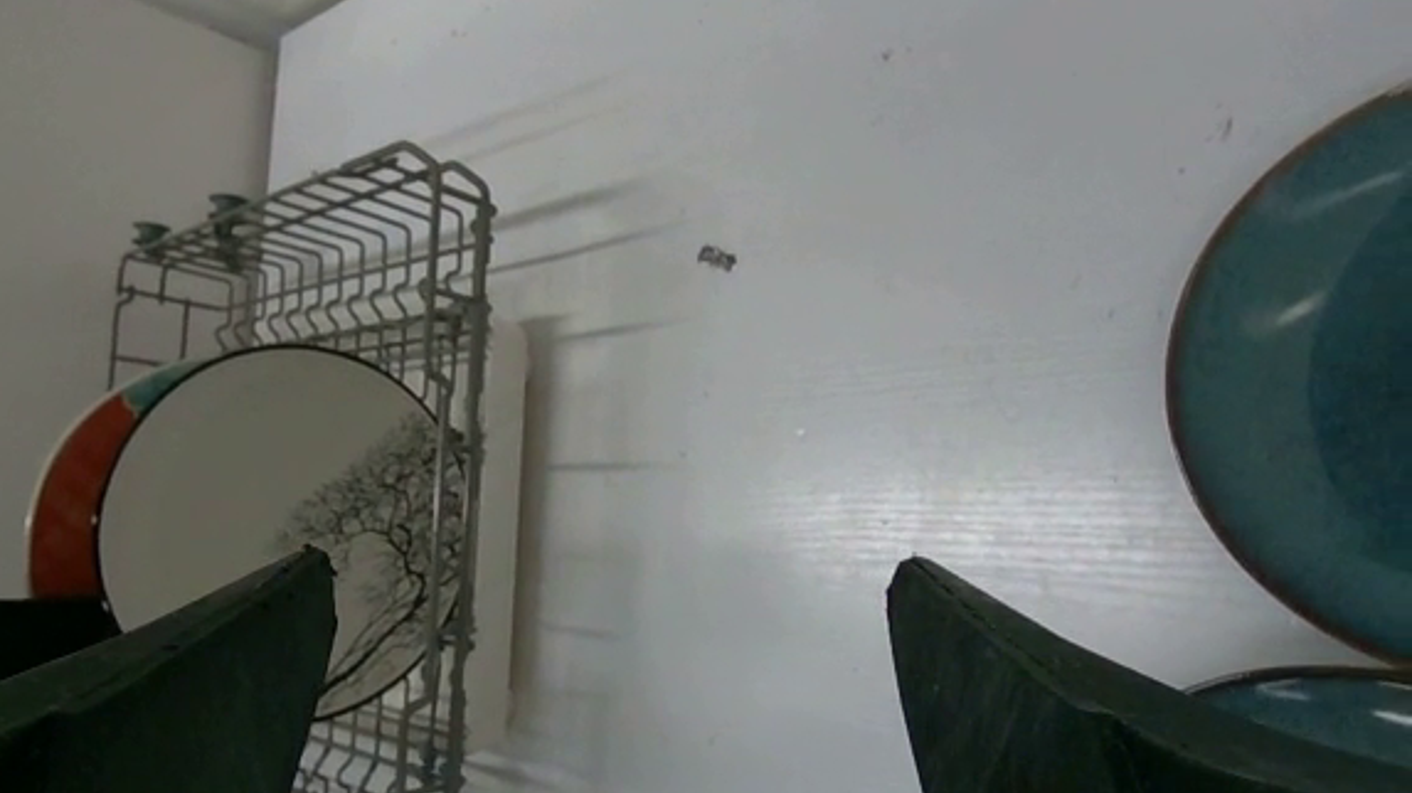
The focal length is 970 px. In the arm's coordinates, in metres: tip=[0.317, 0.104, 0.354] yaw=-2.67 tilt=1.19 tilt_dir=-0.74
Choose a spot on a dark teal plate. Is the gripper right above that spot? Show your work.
Dark teal plate: pixel (1290, 368)
Spot straight below the gripper: (1168, 610)
Offset right in the picture ≈ 0.054 m
Offset up in the picture ≈ 0.090 m
Picture right, in the arm's axes = (cos(yaw), sin(yaw)) = (cos(-2.67), sin(-2.67)) = (-0.891, -0.454)
Picture up, in the arm's axes = (-sin(yaw), cos(yaw)) = (0.454, -0.891)
Move = offset right · picture right + offset up · picture up = 0.054 · (-0.891, -0.454) + 0.090 · (0.454, -0.891) = (-0.007, -0.105) m
Goal = tip + move = (0.317, 0.104) + (-0.007, -0.105) = (0.310, -0.001) m
Distance to move = √((-0.007)² + (-0.105)²) = 0.105 m
Lined up (within 0.02 m)? 0.105 ≥ 0.02, so no
